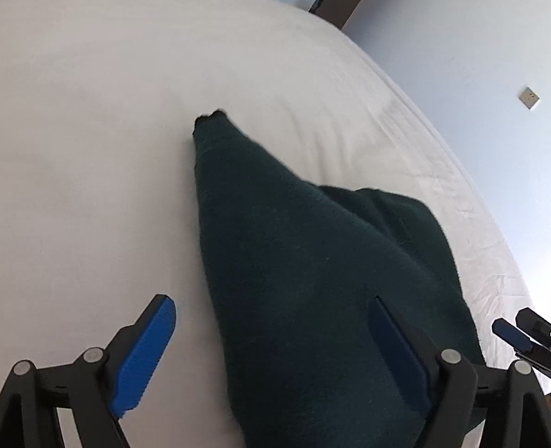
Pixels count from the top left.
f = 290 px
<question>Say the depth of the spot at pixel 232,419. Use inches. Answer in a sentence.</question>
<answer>The range from the camera to the spot at pixel 232,419 is 4.9in.</answer>
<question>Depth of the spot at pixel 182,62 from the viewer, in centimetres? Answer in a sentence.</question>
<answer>Seen from the camera, the spot at pixel 182,62 lies at a depth of 30.9cm.</answer>
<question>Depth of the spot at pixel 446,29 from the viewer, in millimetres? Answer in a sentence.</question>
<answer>From the lens, the spot at pixel 446,29 is about 1171mm away.</answer>
